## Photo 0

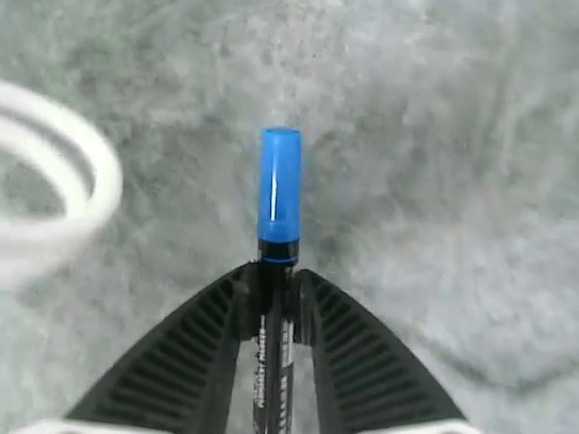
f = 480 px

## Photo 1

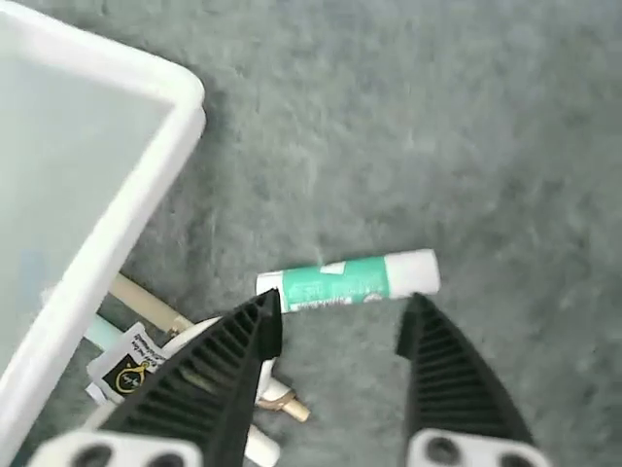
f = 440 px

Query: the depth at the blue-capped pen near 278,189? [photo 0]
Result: Its depth is about 128 millimetres.
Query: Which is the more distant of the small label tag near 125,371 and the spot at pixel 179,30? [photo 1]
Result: The more distant is the spot at pixel 179,30.
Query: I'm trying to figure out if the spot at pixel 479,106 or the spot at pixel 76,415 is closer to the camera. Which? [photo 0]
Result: That's the spot at pixel 76,415.
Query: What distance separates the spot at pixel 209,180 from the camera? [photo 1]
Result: Around 232 millimetres.
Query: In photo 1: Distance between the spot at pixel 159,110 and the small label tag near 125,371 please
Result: ~138 millimetres
